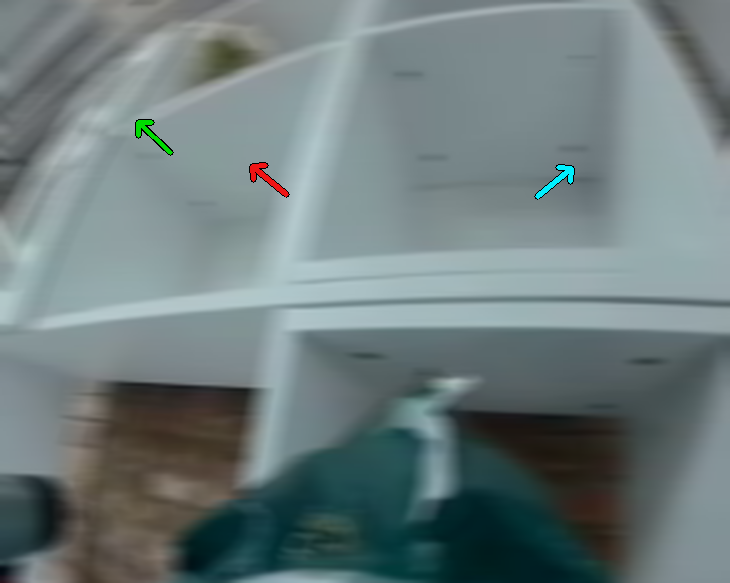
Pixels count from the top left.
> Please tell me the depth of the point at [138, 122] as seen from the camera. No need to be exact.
From where the picture was taken, the point at [138, 122] is about 56 cm away.
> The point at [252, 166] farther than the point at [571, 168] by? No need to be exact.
Compared with the point at [571, 168], the point at [252, 166] is farther from the lens by 11 cm.
